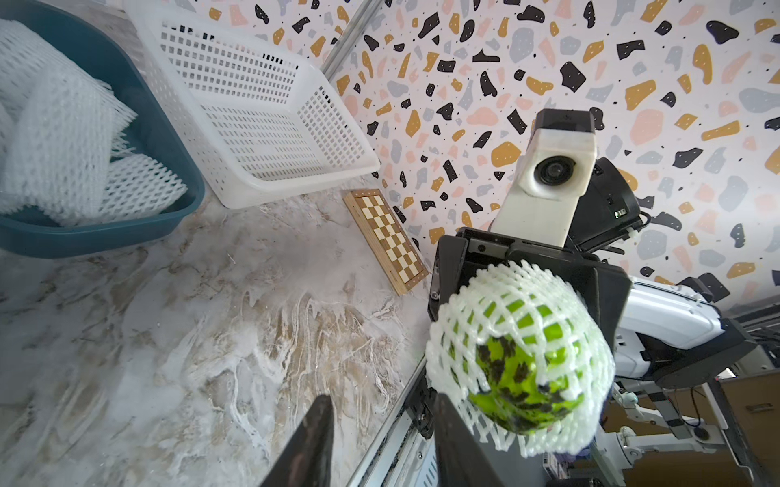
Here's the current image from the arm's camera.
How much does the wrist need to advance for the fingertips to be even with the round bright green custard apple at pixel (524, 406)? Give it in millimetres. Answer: About 9 millimetres
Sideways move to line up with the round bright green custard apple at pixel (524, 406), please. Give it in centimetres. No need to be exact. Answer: Right 6 centimetres
